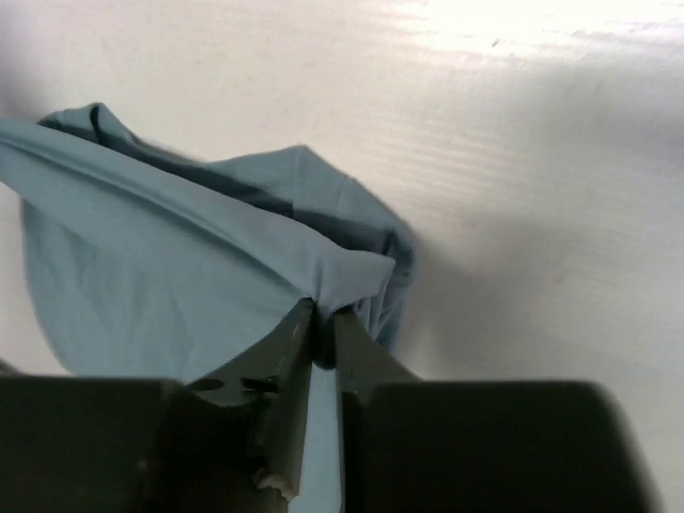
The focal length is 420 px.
Who's farther from the camera here, point (511, 490) or point (285, 88)? Reply in plain English.
=> Point (285, 88) is deeper.
If I'm looking through this camera, how far away is point (585, 258)? Reply in plain English.
=> The camera is 6.2 inches from point (585, 258).
From the camera, how far is point (605, 267)? Reply in plain English.
=> 6.2 inches, roughly.
Which one is farther, camera-wise: point (414, 325) or point (138, 387)? Reply in plain English.
=> It's point (414, 325).
what depth is point (561, 461) at
Reply in plain English.
=> The depth is 1.2 inches.
Q: distance between point (285, 88) and point (561, 461)? Reply in plain English.
=> My estimate is 7.4 inches.
